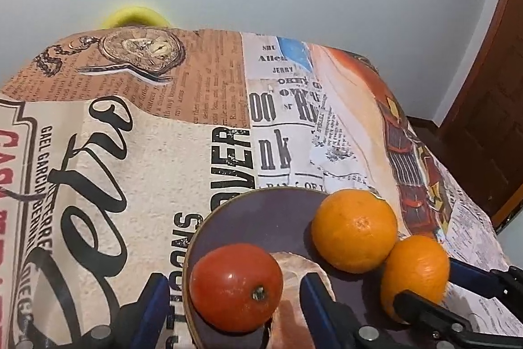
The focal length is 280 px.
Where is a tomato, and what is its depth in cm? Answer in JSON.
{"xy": [236, 282], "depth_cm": 12.6}
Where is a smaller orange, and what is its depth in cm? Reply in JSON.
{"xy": [416, 266], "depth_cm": 14.6}
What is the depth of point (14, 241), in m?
0.16
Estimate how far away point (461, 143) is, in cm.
147.7
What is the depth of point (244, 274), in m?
0.13
